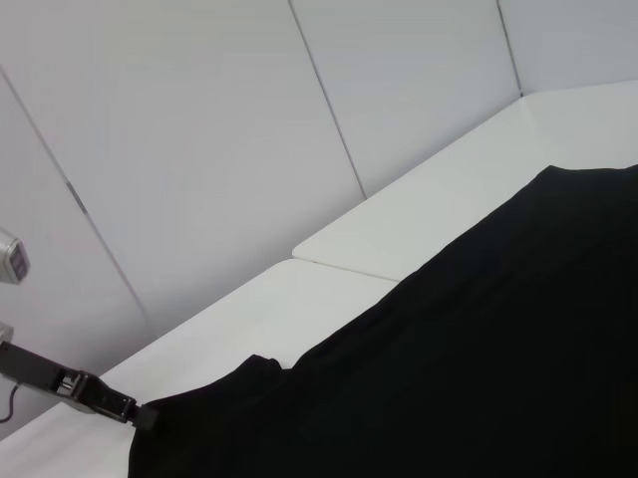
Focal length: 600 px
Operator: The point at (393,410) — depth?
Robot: That's 47.7 centimeters.
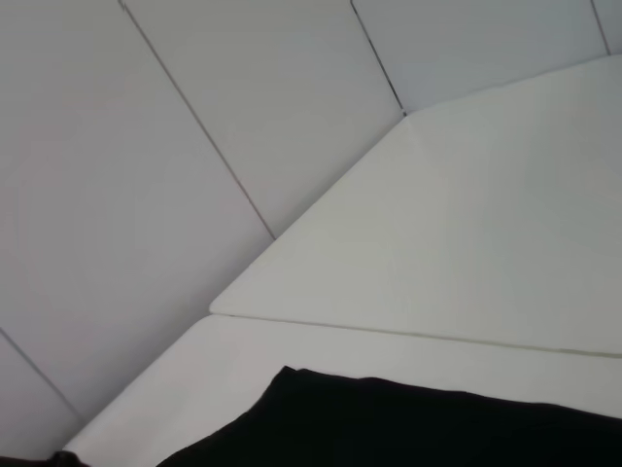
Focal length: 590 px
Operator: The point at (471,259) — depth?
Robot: That's 59.7 centimeters.
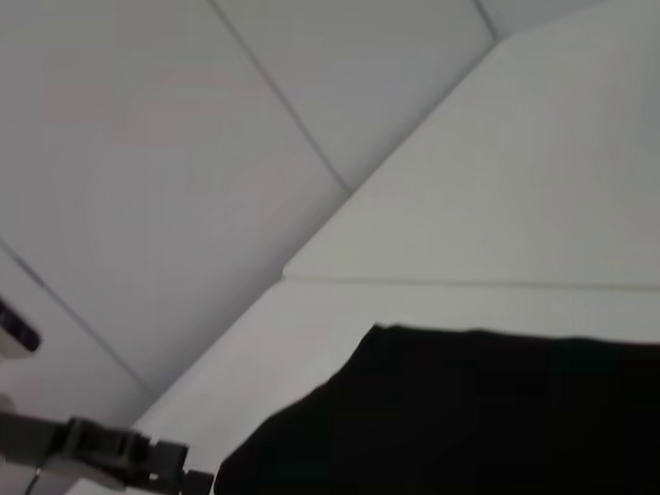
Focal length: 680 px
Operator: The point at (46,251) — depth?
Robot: That's 80.6 centimeters.
